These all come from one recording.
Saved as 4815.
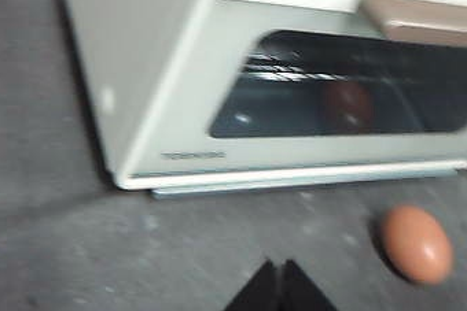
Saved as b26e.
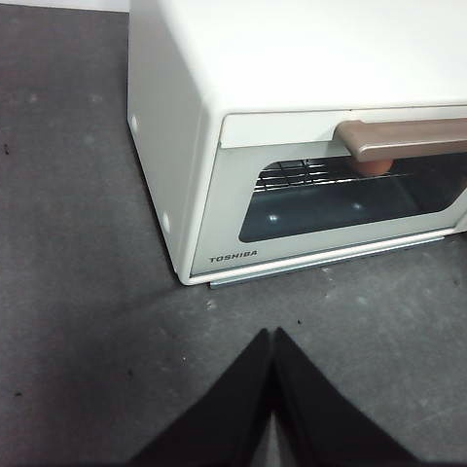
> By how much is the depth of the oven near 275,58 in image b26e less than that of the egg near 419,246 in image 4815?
0.182 m
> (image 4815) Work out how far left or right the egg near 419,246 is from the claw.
right: 0.098 m
